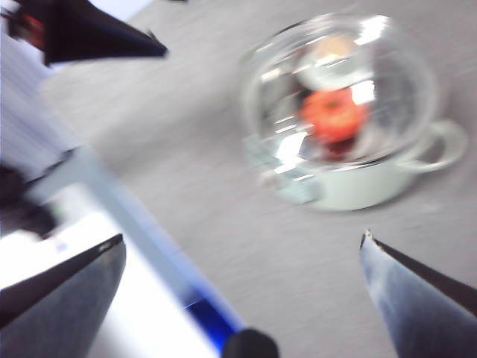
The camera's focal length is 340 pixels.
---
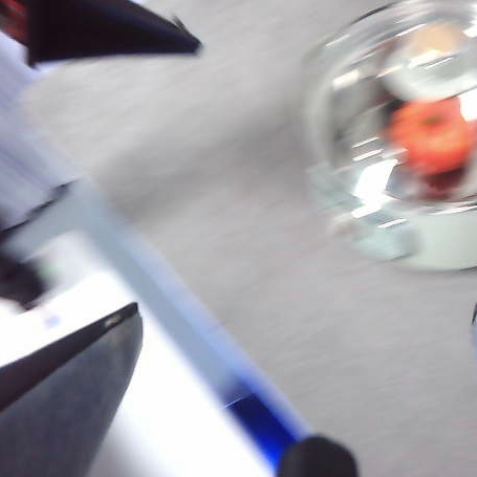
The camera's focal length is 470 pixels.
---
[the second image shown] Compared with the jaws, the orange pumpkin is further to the right in the image.
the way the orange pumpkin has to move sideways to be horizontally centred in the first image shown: left.
